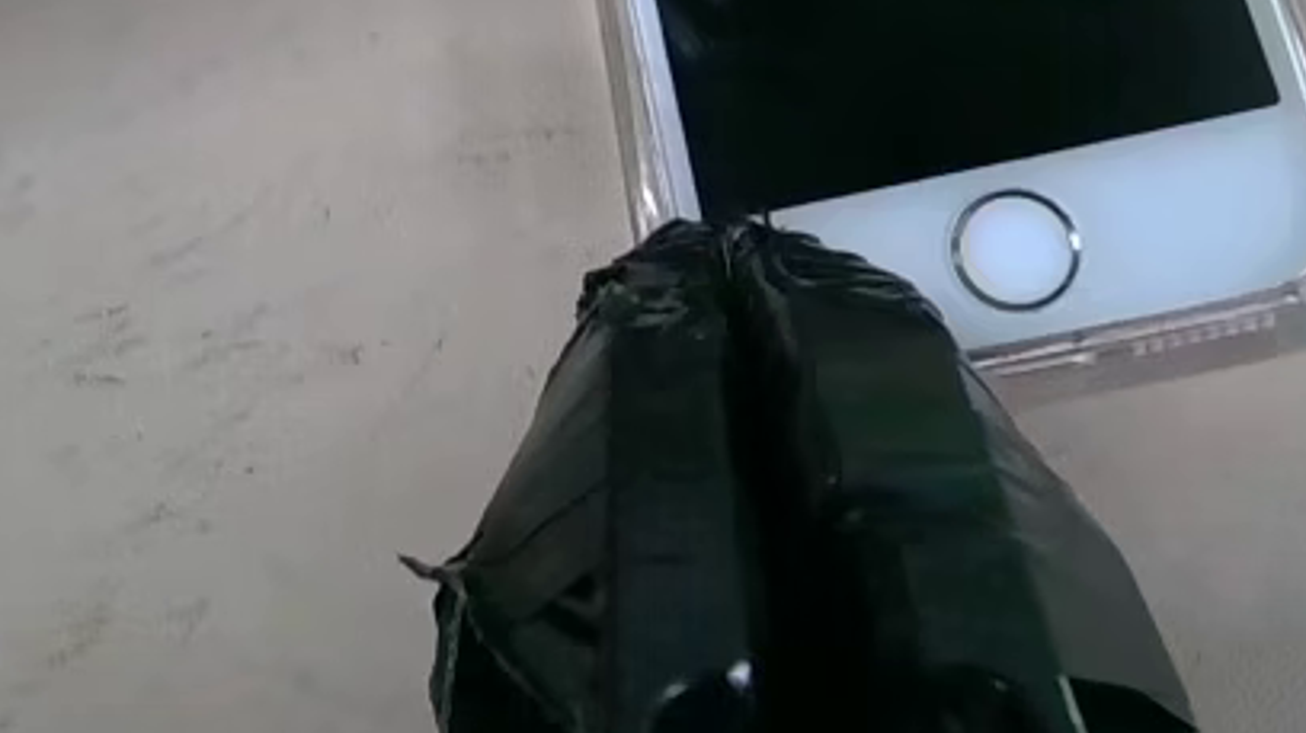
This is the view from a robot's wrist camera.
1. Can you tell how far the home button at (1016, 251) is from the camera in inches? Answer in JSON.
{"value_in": 4.1}
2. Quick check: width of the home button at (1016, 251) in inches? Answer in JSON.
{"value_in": 0.4}
